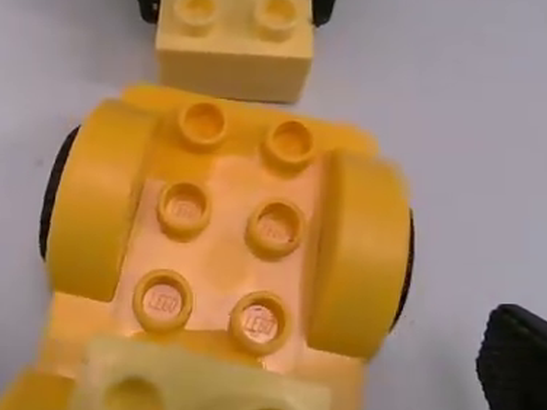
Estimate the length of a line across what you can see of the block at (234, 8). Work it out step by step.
Physical size ≈ 3.1 cm
Edge pixels: (160, 3), (311, 14)
Apparent size = √((311 - 160)² + (14 - 3)²) = 151 px
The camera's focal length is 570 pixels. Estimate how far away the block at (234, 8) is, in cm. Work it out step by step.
Distance from the camera = focal length × physical size / apparent size = 570 × 3.1 / 151 = 11.7 cm
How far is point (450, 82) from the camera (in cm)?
13.9
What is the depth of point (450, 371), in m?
0.11
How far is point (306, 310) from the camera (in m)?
0.09
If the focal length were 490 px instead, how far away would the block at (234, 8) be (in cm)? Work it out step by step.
Distance from the camera = focal length × physical size / apparent size = 490 × 3.1 / 151 = 10.1 cm
